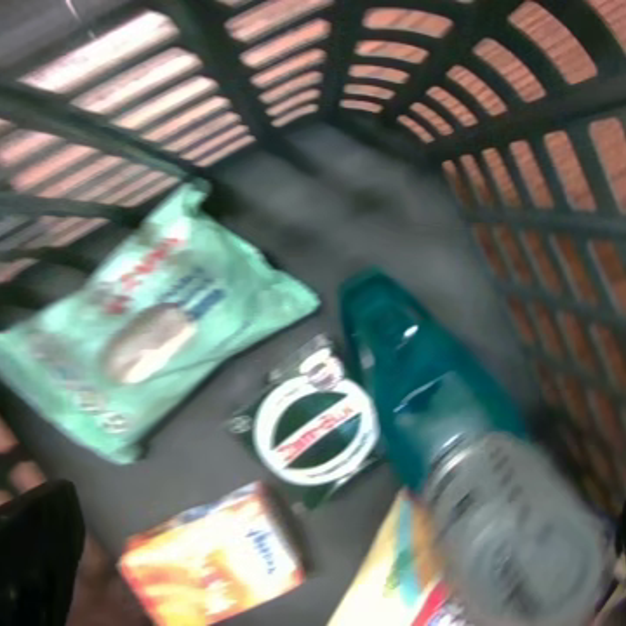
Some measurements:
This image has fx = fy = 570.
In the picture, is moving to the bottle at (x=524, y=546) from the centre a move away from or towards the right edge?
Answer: towards
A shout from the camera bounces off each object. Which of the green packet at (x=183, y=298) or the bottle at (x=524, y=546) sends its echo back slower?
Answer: the green packet
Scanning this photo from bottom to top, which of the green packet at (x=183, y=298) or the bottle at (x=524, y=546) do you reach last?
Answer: the green packet
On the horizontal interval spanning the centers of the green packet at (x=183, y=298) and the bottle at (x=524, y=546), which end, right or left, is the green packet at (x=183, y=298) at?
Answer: left
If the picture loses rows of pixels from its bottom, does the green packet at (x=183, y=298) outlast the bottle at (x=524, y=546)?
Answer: yes
